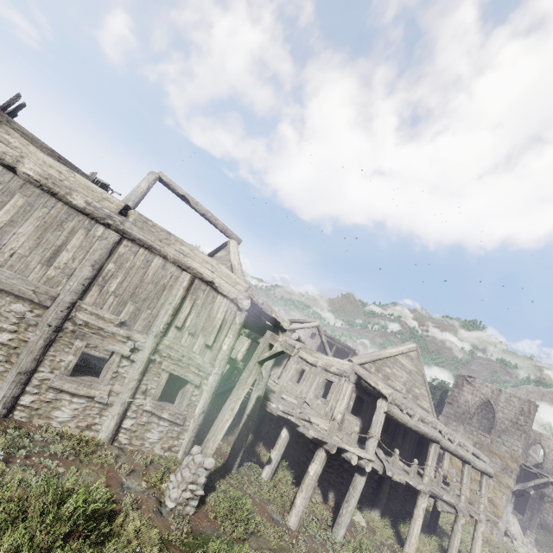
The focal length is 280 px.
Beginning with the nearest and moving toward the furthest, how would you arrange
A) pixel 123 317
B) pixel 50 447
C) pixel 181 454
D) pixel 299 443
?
1. pixel 50 447
2. pixel 123 317
3. pixel 181 454
4. pixel 299 443

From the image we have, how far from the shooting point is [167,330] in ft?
28.1

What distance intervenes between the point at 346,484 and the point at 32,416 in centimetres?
1276

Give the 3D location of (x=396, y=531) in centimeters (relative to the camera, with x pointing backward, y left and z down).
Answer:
(-1355, -586, 1251)

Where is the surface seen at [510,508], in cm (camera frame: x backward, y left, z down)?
(-2298, -1943, 1929)

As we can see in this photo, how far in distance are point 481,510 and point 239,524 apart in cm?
1661

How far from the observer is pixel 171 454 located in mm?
8633

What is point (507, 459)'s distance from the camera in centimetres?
2264

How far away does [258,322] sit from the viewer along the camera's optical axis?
40.0 ft

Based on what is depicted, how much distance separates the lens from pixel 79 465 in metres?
6.32

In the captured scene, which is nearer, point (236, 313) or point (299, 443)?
point (236, 313)

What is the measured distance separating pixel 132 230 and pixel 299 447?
12.0 metres

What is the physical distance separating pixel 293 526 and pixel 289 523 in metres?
0.14

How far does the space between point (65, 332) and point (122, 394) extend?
2.27m

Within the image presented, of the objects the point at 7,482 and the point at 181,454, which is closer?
the point at 7,482

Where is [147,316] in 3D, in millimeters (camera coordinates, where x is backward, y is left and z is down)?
(-8250, 3854, 1199)

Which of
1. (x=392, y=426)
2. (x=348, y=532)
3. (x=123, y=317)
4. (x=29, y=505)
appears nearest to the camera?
(x=29, y=505)

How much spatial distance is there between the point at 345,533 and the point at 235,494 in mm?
4593

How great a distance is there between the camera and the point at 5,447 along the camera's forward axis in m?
5.69

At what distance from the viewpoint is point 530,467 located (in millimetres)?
22453

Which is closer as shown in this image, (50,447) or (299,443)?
(50,447)

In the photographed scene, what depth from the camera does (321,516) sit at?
1061 cm

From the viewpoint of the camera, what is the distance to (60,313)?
693 centimetres
